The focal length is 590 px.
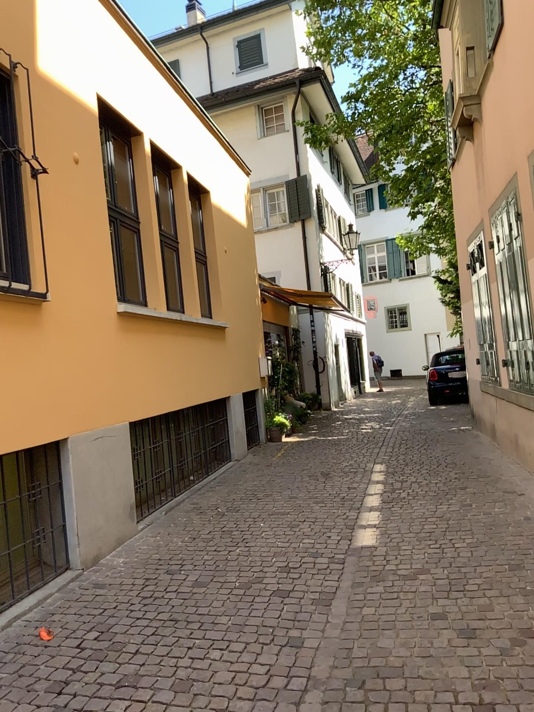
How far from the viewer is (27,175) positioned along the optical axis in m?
4.32

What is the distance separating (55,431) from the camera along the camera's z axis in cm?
432

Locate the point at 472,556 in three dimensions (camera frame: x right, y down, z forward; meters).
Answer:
(1.40, 1.38, 4.05)

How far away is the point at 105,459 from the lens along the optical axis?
4.98m

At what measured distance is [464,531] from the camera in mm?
4574

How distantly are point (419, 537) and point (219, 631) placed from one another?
6.32 ft

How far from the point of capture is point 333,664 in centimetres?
289

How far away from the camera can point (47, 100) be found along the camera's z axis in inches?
186

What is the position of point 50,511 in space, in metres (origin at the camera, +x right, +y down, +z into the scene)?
(-1.63, 1.18, 4.43)

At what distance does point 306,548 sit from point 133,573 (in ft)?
4.32

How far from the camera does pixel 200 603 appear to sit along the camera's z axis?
373 cm

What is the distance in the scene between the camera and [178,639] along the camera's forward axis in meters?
3.27

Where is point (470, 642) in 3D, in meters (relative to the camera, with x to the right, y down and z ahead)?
(1.00, 1.43, 2.94)

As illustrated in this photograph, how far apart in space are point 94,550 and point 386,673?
9.06ft

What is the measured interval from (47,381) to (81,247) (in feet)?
4.22

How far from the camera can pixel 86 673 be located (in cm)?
298
